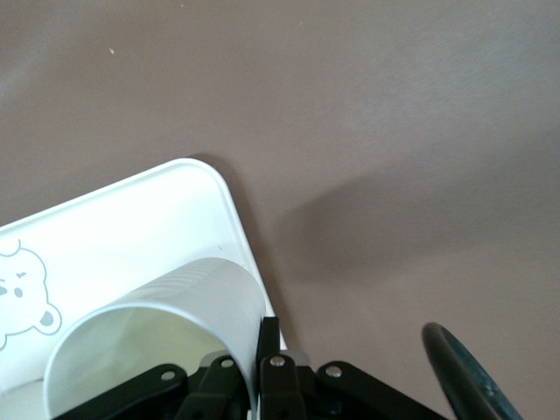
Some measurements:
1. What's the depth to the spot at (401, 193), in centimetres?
around 24.3 cm
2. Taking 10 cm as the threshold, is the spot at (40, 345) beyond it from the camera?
yes
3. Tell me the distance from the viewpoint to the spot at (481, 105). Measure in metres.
around 0.226 m
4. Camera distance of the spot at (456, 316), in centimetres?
around 25.0 cm
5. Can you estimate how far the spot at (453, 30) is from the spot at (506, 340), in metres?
around 0.223 m
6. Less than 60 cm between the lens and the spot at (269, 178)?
yes
